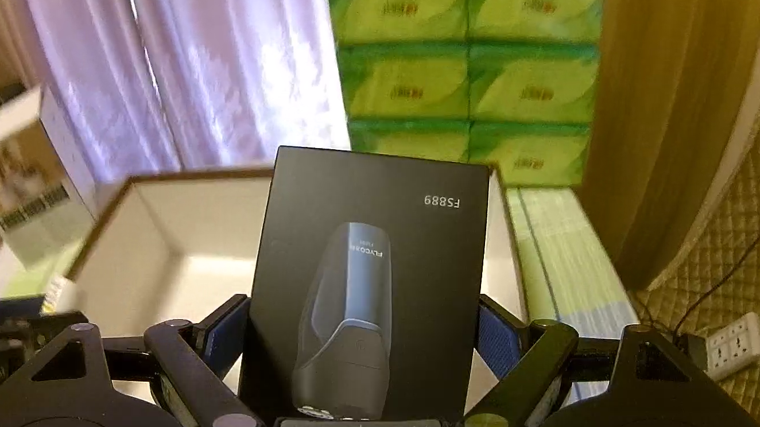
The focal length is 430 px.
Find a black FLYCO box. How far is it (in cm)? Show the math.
Position in the image: (368, 266)
Edges: (253, 281), (477, 306)
Size in the image = sqrt((477 - 253)**2 + (306 - 281)**2) = 225 px
True size ~ 6.9 cm
Distance from the camera = focal length * true size / size in the image = 430 * 6.9 / 225 = 13.2 cm
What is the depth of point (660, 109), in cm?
54.2
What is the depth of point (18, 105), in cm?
41.0
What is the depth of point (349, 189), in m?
0.136
